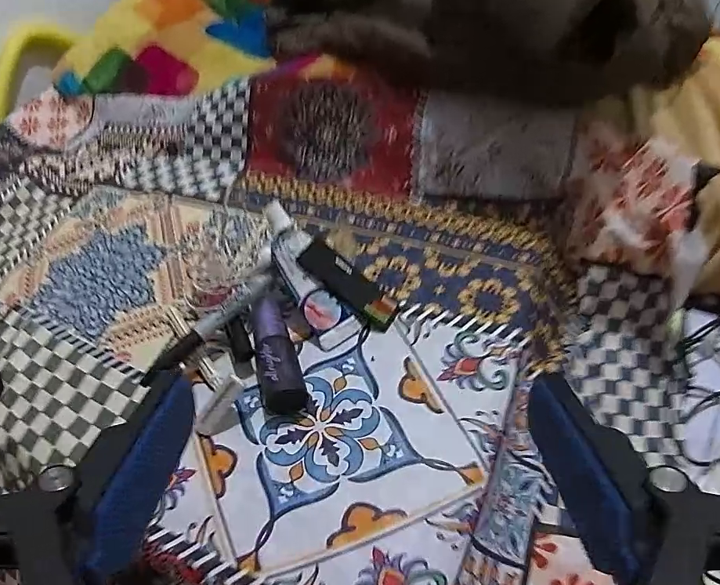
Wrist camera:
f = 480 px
1. how far away is pixel (457, 155) from the camera in this shot
Tell me briefly.
Roughly 17.4 inches.
2. Quick one: depth of pixel (73, 290)? Tell me briefly.
Looks like 14.1 inches.
3. Less than 6 inches between the lens and pixel (257, 557)? Answer yes or no.
No.
